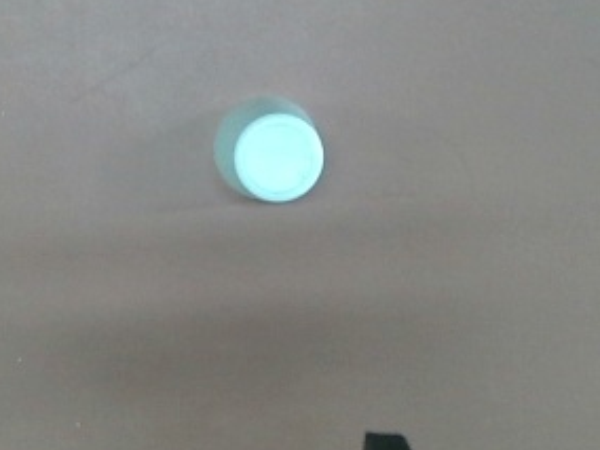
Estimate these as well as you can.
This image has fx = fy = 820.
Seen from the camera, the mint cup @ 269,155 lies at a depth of 50.4 cm.
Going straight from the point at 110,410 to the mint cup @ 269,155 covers 24.5 cm.
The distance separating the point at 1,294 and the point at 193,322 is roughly 14.4 cm.
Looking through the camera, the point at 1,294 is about 58.6 cm away.
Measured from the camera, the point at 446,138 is 61.3 cm away.
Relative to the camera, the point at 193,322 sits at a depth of 61.0 cm.
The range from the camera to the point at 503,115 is 61.6 cm.
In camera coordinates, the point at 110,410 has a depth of 61.2 cm.
